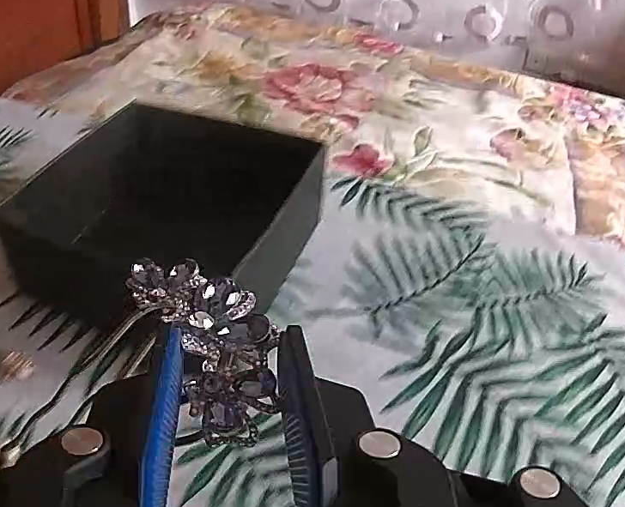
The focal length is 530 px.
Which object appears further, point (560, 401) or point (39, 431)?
point (560, 401)

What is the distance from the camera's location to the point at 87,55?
1.14m

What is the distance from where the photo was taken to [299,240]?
10.90 inches

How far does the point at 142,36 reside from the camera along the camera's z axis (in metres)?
1.22

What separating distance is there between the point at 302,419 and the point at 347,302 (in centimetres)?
18.2

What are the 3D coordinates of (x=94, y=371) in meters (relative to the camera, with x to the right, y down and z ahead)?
(-0.100, 0.056, 0.227)

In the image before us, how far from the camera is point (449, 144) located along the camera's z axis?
971 mm

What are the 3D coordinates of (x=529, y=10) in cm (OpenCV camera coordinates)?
(85.3, -88.3, 173.1)

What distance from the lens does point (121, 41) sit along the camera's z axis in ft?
3.98

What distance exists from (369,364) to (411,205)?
129 mm

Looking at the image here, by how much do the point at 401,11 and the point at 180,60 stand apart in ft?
3.65

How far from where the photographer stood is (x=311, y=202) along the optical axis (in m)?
0.28

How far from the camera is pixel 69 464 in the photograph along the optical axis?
70 mm

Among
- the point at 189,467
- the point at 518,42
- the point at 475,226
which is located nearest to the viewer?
the point at 189,467

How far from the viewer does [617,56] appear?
1.68 metres

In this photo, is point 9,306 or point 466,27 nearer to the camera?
point 9,306

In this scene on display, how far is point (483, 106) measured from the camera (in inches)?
43.99

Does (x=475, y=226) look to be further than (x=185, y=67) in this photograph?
No

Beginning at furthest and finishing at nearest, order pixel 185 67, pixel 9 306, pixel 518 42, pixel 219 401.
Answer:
pixel 518 42, pixel 185 67, pixel 9 306, pixel 219 401

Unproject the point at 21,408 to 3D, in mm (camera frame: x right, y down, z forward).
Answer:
(-128, 73, 206)

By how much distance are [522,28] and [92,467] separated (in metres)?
2.11

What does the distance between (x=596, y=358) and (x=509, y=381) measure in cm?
5.8
